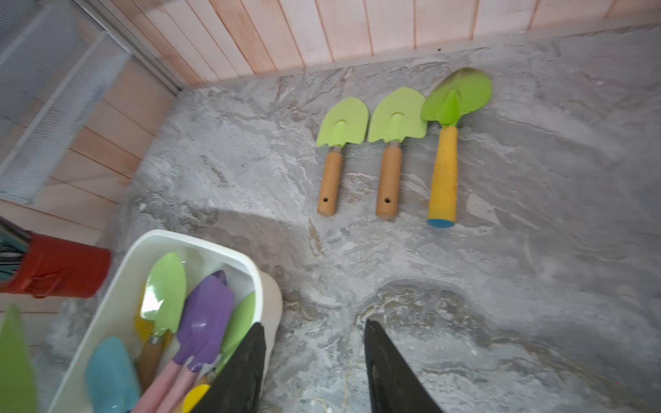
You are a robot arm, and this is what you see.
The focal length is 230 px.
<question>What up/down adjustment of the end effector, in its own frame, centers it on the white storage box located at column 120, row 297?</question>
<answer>Down 15.6 cm</answer>
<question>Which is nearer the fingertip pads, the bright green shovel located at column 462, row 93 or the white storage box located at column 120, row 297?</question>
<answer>The bright green shovel</answer>
